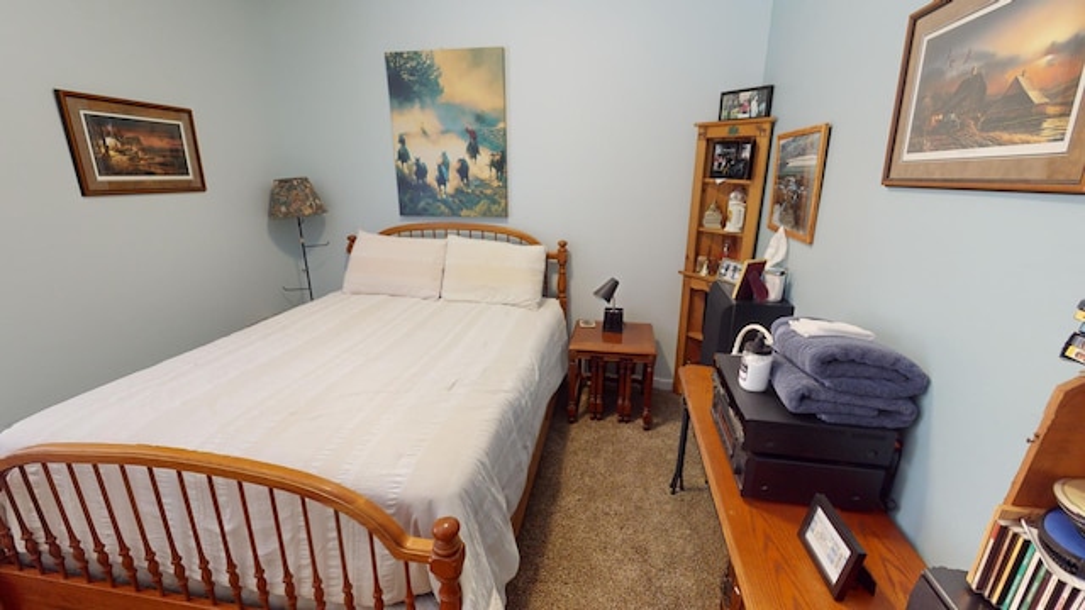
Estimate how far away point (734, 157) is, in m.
2.463
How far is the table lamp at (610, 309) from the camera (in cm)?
275.6
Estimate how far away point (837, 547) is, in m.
0.854
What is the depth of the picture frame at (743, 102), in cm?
238.7
